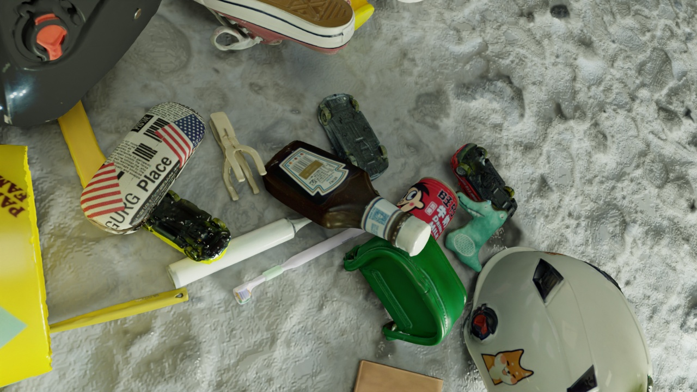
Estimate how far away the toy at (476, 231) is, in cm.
66.2
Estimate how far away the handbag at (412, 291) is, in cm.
56.8
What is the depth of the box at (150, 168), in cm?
51.3
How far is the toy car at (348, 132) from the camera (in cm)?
62.7
